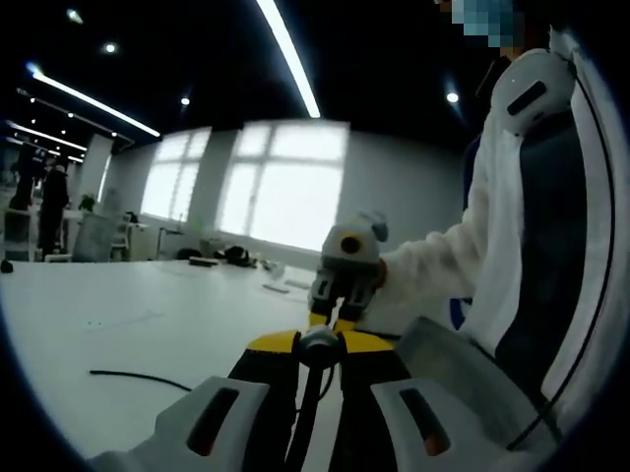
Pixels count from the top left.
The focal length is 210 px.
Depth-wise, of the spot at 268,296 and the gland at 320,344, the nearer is the gland at 320,344.
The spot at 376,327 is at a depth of 2.3 m.
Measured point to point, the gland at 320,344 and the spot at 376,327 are 2.6 m apart.
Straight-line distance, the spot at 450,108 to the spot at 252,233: 3.1 m.
